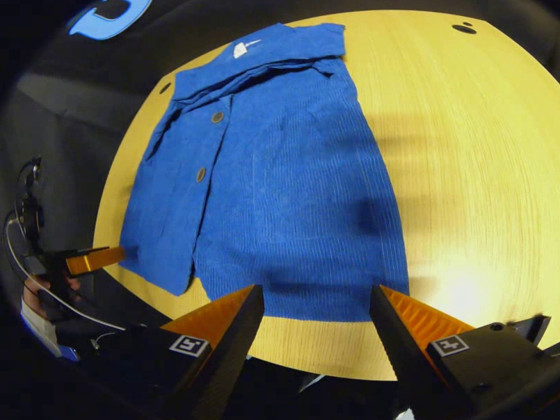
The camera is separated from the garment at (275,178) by 23.4 cm.
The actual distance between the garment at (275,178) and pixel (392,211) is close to 12.4 cm.
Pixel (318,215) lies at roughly 20.1 cm from the camera.
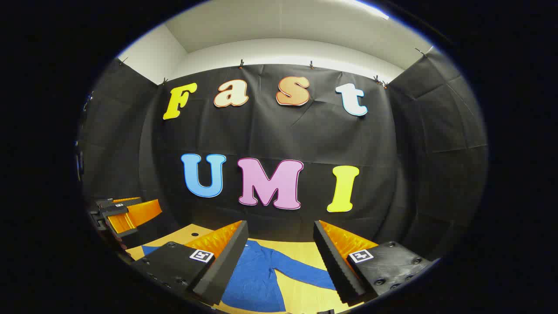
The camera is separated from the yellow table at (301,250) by 65.9 cm.
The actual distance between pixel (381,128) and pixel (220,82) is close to 107.6 cm.
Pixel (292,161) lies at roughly 71.1 cm from the camera.
